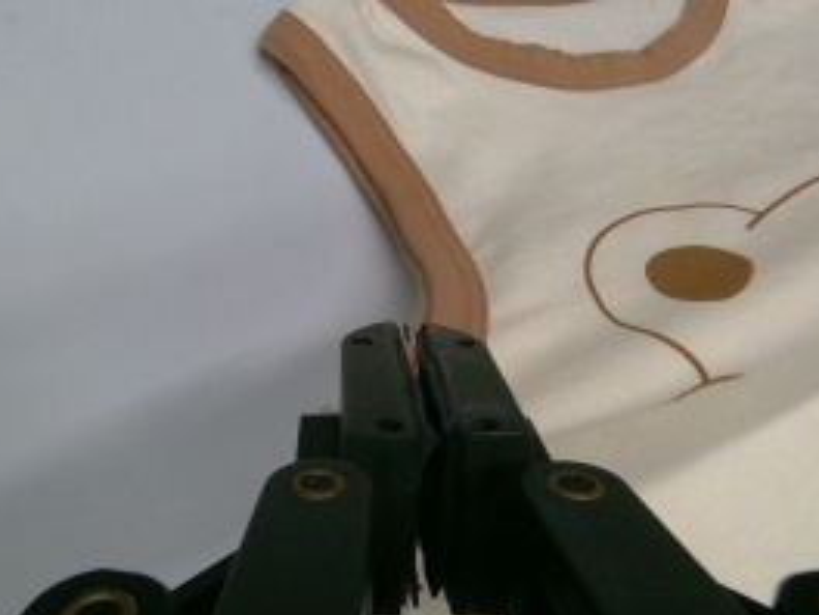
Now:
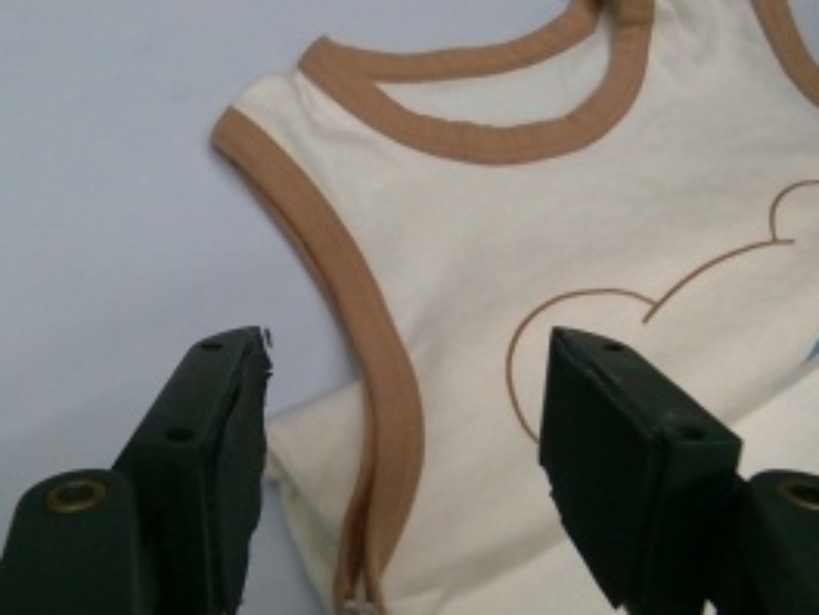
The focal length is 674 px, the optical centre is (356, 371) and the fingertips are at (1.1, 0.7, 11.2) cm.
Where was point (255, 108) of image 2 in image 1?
[310, 14]
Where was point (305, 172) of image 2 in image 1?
[360, 84]
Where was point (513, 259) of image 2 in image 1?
[589, 176]
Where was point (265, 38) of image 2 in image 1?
out of view
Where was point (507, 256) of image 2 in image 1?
[582, 173]
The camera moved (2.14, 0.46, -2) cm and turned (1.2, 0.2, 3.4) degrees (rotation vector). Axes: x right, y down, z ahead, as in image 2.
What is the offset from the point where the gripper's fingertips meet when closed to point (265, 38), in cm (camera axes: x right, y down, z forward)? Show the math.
Match in image 1: out of view, so can't triangulate
Depth ≈ 21.2 cm
Right of the camera = (x − centre x) × depth ÷ focal length = (265 − 356) × 21.2 ÷ 674 = -2.9 cm
Down from the camera = (y − centre y) × depth ÷ focal length = (38 − 371) × 21.2 ÷ 674 = -10.5 cm
Offset = (right, down, depth) − fingertips = (-2.9, -10.5, 21.2) − (1.1, 0.7, 11.2) = (-4.0, -11.2, 10.0) cm
Between the fingers? no
